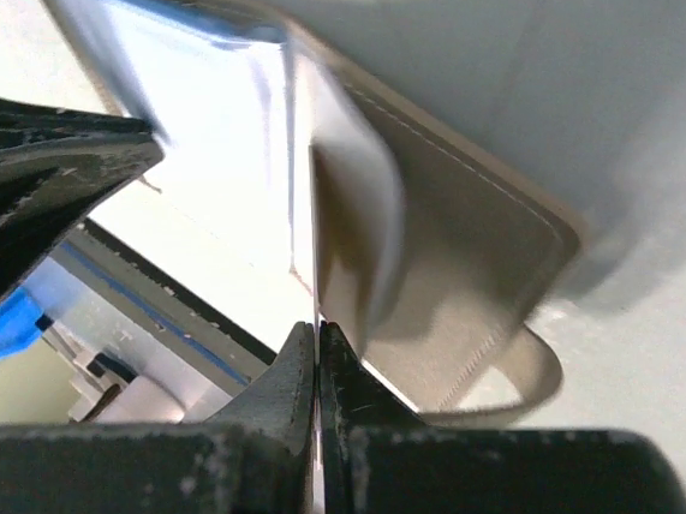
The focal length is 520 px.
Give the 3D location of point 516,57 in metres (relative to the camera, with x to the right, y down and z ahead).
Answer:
(0.030, -0.035, 0.093)

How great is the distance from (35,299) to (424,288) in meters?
0.722

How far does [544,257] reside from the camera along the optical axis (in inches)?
4.75

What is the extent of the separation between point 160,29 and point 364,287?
0.091 metres

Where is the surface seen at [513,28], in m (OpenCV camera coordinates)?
(0.029, -0.039, 0.089)

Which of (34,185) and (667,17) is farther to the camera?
(34,185)

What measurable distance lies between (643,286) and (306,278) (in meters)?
0.114

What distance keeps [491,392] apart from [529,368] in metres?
0.026

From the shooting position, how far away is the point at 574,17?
3.26 inches

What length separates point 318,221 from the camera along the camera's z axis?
0.153 meters

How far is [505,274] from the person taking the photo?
5.13 inches

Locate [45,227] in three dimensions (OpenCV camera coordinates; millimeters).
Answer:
(-95, -9, 160)

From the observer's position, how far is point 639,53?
0.267ft

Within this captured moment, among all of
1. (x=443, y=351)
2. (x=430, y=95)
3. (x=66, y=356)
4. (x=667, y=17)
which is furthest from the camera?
(x=66, y=356)

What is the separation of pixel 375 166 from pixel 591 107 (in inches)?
2.01

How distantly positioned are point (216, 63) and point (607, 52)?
3.30 inches

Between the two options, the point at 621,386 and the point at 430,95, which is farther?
the point at 621,386

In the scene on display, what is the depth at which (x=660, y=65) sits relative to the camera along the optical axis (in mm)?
81

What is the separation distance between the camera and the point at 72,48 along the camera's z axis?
17.7cm

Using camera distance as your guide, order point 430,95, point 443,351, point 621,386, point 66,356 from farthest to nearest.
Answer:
point 66,356, point 443,351, point 621,386, point 430,95

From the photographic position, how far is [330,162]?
136 mm

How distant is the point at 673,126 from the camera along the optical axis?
0.086 metres

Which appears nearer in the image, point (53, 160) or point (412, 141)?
point (412, 141)
